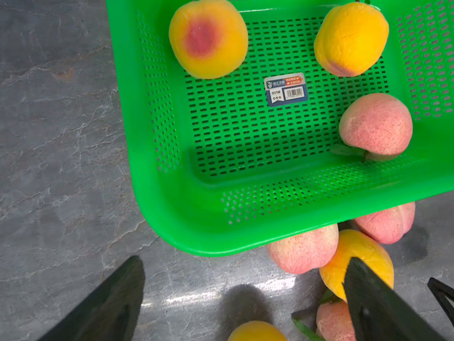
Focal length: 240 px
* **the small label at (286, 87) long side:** 5.4 cm
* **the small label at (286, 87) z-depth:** 30.2 cm
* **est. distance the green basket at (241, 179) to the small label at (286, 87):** 12.1 cm
